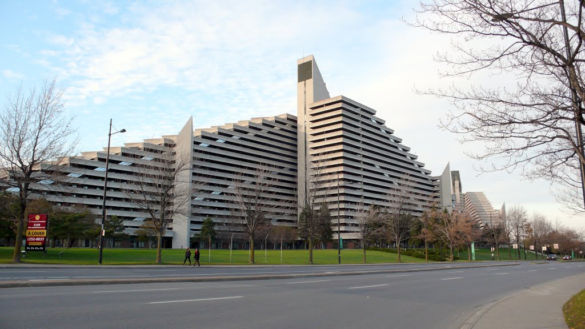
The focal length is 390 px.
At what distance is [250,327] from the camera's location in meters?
7.62

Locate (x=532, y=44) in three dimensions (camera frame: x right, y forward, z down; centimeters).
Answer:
(545, 886, -272)

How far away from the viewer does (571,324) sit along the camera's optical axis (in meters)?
8.59

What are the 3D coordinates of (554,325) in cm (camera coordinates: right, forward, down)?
(585, 872, 360)

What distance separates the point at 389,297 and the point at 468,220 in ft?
244

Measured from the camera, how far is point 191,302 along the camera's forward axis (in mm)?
10078

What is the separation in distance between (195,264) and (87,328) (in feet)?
86.2

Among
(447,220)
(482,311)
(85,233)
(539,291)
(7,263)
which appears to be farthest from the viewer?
(447,220)

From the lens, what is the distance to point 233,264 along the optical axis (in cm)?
3519

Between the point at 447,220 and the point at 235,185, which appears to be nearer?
the point at 235,185

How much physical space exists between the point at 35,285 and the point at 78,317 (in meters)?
6.56

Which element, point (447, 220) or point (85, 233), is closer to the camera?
point (85, 233)

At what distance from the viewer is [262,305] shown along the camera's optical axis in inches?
401

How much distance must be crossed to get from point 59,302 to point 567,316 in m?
12.5

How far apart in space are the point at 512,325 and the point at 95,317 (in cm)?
885

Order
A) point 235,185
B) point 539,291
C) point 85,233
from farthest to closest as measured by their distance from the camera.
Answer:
point 85,233 → point 235,185 → point 539,291

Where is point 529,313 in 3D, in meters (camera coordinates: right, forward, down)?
(6.28, 10.34, 3.96)

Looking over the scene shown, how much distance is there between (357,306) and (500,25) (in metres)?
7.96

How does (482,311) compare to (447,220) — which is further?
(447,220)

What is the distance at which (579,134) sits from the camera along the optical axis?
38.0ft

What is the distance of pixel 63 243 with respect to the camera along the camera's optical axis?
78.6 meters

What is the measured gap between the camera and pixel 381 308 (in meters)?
10.8

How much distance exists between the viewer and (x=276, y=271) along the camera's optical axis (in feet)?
84.6
